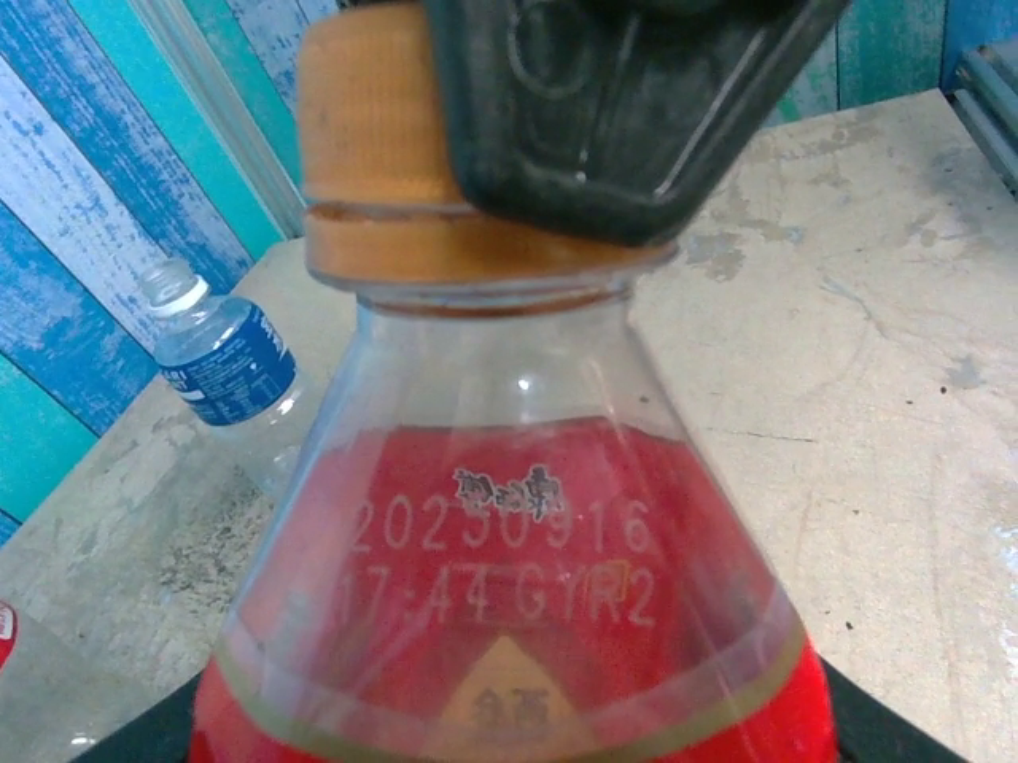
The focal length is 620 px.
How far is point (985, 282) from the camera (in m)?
0.331
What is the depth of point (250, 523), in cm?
39.6
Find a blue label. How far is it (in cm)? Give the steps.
Pixel: (245, 374)
Edge pixels: (190, 405), (283, 340)
Span in the image = √((283 − 190)² + (405 − 340)²) = 113 px
Actual span ≈ 6.1 cm
Depth = focal length × actual span / span in the image = 620 × 6.1 / 113 = 33.5 cm
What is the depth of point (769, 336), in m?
0.359
